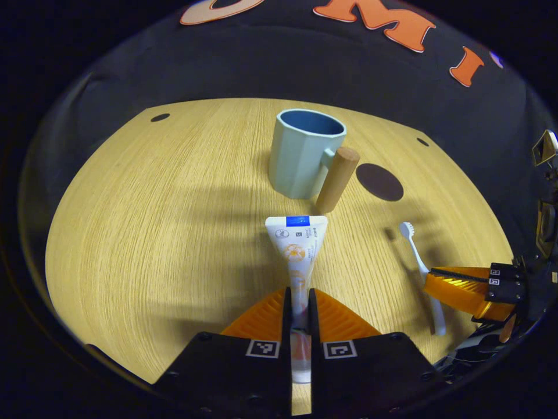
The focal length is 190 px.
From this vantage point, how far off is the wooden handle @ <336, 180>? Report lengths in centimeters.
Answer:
From where the picture was taken, the wooden handle @ <336, 180> is about 17.0cm away.
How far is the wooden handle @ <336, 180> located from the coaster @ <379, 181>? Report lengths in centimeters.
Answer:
In the real scene, the wooden handle @ <336, 180> and the coaster @ <379, 181> are separated by 17.7cm, point to point.
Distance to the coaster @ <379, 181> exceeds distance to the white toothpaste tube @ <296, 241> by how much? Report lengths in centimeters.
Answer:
The front-to-back separation from the white toothpaste tube @ <296, 241> back to the coaster @ <379, 181> is 15.3cm.
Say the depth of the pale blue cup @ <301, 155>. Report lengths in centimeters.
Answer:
Along the camera's viewing axis, the pale blue cup @ <301, 155> is 18.9cm out.
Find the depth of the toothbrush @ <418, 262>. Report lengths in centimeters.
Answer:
Seen from the camera, the toothbrush @ <418, 262> lies at a depth of 17.7cm.
